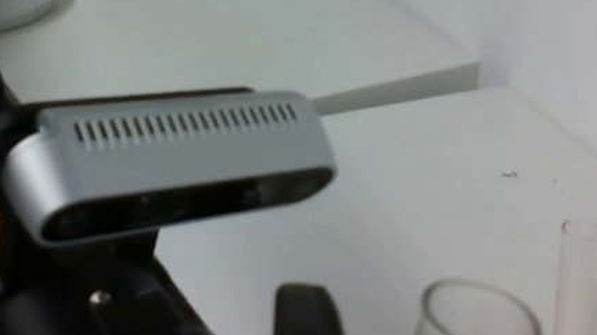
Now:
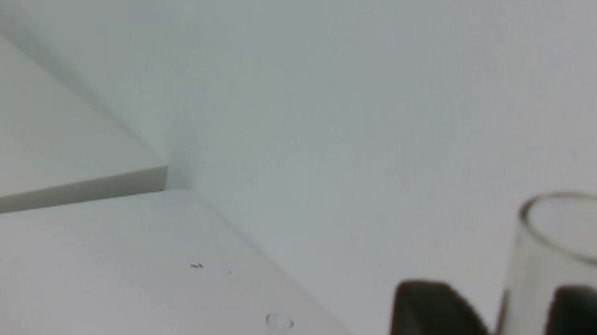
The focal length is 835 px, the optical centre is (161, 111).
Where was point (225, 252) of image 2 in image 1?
[549, 158]
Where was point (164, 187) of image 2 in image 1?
[477, 85]
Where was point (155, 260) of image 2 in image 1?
[456, 169]
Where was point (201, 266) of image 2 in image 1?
[516, 174]
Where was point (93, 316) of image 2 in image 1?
[376, 230]
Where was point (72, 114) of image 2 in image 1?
[366, 14]
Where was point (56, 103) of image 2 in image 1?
[347, 4]
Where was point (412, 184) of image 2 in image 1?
out of view
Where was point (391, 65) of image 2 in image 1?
out of view
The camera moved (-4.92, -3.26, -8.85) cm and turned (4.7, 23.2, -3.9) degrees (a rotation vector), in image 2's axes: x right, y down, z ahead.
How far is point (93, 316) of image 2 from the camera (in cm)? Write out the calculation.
In image 1: (376, 230)
Lens distortion: small
Corrected for the turn = (376, 230) rotated by (-4.7, -23.2, 3.9) degrees = (22, 302)
Disparity in x = 22 - 93 = -71 px
Pixels from centre = 22 - 161 = -139 px
Depth = (focal length * move right - pixels from centre * move ahead) / disparity = (835 * (-4.92) - (-139) * (-8.85)) / (-71) = (-4108.2 - 1230.15) / (-71) = -5338.35 / (-71) = 75.2 cm
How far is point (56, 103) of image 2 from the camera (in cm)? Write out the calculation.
In image 1: (347, 4)
Lens distortion: small
Corrected for the turn = (347, 4) rotated by (-4.7, -23.2, 3.9) degrees = (9, 76)
Disparity in x = 9 - 56 = -47 px
Pixels from centre = 9 - 161 = -152 px
Depth = (focal length * move right - pixels from centre * move ahead) / disparity = (835 * (-4.92) - (-152) * (-8.85)) / (-47) = (-4108.2 - 1345.2) / (-47) = -5453.4 / (-47) = 116.0 cm
